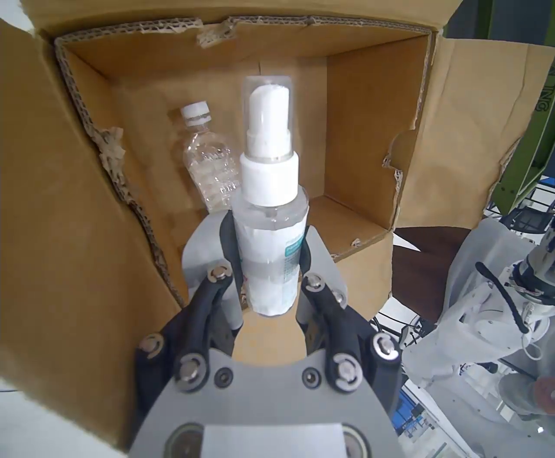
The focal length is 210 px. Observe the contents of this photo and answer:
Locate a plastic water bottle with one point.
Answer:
(209, 168)

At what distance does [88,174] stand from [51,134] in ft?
0.082

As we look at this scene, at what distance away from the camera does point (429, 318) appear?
2.027 feet

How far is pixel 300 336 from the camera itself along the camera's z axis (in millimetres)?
258

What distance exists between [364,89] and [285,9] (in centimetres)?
18.8

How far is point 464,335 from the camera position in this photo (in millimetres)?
364

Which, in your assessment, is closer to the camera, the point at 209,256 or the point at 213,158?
the point at 209,256

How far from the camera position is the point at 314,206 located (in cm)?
37.3

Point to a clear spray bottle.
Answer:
(269, 186)

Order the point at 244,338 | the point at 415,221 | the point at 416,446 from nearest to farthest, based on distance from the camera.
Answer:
the point at 244,338
the point at 415,221
the point at 416,446

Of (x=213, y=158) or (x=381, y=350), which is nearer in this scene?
(x=381, y=350)

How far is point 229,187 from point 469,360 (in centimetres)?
56.6

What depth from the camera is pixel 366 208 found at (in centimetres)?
32.3

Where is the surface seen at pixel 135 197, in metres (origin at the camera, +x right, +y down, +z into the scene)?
(-0.099, -0.025, 0.148)

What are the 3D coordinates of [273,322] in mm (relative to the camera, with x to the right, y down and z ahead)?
(3, 105, 235)

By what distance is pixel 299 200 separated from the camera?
10.0 centimetres

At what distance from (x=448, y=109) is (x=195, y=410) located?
320 millimetres

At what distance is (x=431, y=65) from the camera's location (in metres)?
0.190

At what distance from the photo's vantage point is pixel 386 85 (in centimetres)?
23.4
